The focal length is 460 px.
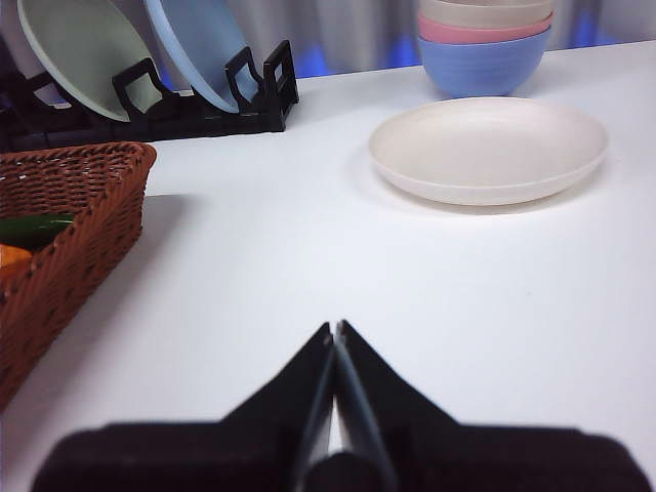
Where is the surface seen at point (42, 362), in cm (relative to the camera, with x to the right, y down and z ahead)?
(-18.1, 7.3, 28.6)

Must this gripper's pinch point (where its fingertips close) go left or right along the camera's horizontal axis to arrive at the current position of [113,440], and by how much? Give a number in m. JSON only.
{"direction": "left", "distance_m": 0.026}

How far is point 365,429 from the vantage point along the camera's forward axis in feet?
0.279

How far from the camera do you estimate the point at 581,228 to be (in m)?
0.334

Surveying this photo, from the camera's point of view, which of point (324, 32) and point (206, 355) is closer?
point (206, 355)

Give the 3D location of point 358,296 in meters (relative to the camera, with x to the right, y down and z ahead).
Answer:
(0.014, 0.034, 0.303)

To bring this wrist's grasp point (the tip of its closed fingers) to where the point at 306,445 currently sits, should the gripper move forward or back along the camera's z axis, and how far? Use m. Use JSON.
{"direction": "back", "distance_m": 0.053}

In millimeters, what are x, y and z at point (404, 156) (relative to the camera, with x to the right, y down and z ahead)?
(67, -87, 454)

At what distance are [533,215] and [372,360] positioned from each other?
293mm

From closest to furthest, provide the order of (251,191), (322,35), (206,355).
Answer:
(206,355) → (251,191) → (322,35)

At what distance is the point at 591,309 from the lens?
0.269m

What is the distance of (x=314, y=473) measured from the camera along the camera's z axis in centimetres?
7.8

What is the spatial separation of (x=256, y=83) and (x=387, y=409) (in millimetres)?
629

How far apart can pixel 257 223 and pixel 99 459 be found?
349 mm

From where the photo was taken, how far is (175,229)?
0.404 m

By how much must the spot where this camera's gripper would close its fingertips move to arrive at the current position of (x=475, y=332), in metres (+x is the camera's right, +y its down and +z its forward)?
(0.080, 0.025, 0.131)

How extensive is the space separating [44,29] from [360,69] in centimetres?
44.7

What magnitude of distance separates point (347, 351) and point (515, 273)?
226mm

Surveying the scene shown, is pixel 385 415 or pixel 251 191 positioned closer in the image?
pixel 385 415

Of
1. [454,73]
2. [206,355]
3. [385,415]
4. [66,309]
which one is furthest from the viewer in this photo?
[454,73]

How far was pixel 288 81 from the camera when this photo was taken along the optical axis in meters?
0.628

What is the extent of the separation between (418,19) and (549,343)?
43.1cm

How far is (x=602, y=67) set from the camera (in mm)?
633

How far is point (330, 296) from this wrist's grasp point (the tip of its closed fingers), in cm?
17.3

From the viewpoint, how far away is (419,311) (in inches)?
11.20

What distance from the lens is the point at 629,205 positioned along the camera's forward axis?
351 millimetres
